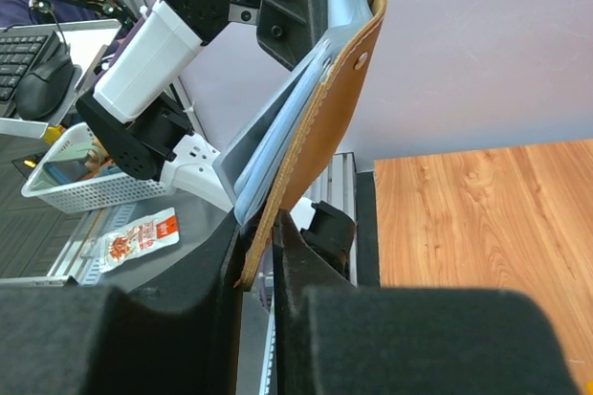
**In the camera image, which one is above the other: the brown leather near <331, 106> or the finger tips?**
The brown leather near <331, 106>.

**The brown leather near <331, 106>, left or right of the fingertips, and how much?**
Right by 2.2 cm.

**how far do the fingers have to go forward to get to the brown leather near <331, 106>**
Around 1.1 cm.

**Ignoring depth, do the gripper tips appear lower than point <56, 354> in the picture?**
No.

